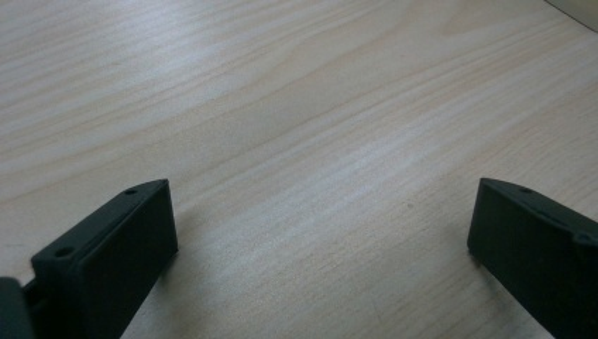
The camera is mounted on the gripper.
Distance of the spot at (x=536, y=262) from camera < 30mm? Nope.
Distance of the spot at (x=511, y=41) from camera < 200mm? Yep.
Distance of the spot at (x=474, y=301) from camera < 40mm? Nope.
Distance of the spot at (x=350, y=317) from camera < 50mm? Nope.
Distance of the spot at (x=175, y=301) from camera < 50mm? Nope.
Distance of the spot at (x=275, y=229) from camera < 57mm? Nope.
